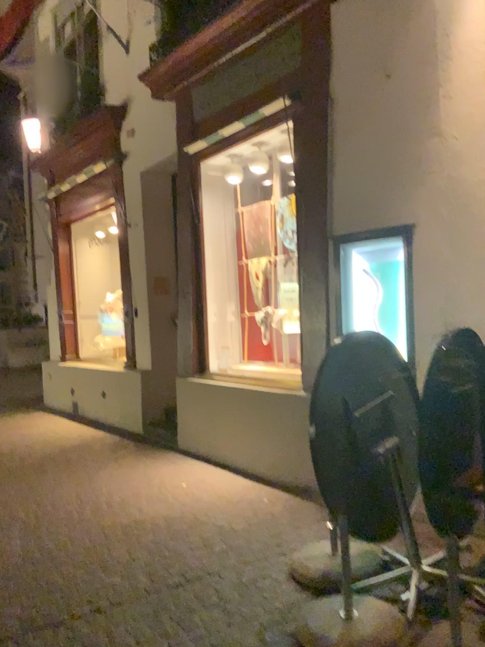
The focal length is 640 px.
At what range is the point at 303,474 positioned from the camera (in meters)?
4.61

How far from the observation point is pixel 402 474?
10.6 feet

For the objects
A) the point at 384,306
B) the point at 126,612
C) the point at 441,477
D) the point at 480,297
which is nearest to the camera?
the point at 441,477

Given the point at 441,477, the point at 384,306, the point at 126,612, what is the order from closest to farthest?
the point at 441,477, the point at 126,612, the point at 384,306

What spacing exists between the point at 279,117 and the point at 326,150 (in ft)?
2.20

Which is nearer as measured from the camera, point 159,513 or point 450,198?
point 450,198

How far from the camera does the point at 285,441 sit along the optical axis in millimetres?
4769

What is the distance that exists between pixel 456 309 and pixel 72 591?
257 centimetres

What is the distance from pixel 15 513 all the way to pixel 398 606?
289 cm

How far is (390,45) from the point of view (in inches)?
153

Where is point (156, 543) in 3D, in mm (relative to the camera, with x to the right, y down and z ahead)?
(-520, 1328, 3845)

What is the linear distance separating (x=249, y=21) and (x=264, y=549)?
3.75m

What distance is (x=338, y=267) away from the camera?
14.4 ft

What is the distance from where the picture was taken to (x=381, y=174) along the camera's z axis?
3.98 meters

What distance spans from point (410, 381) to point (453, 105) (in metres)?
1.56

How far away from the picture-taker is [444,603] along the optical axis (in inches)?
96.6

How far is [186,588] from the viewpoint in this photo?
322 cm

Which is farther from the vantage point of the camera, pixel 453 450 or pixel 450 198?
pixel 450 198

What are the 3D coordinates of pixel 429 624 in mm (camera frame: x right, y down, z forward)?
(753, 1214, 2539)

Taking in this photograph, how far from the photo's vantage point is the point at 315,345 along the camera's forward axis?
451 centimetres

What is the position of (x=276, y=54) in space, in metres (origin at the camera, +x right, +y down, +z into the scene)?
(0.25, -2.00, 4.78)

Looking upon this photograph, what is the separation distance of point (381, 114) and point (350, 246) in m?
0.85
